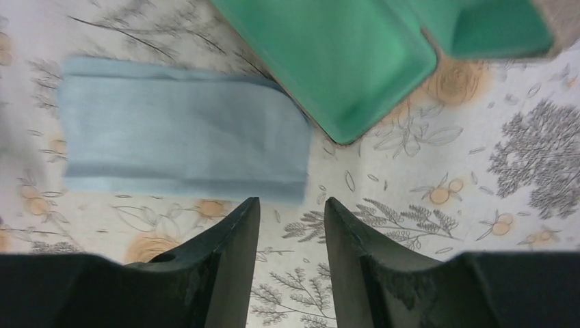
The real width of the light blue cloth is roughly 7.1cm.
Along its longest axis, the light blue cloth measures 13.7cm.
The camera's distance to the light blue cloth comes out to 16.4cm.
